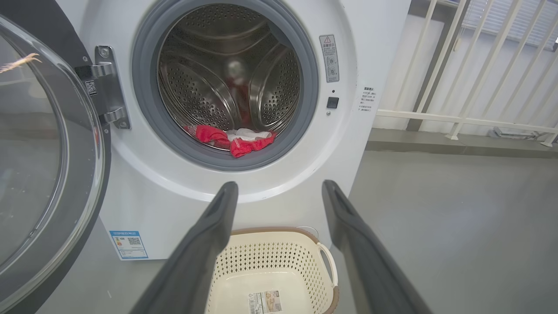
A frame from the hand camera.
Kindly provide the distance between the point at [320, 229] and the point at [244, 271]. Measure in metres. 0.231
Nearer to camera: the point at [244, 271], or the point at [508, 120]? point at [244, 271]
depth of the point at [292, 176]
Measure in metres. 0.496
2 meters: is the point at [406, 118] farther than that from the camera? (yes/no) No
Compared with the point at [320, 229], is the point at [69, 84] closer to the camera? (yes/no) Yes
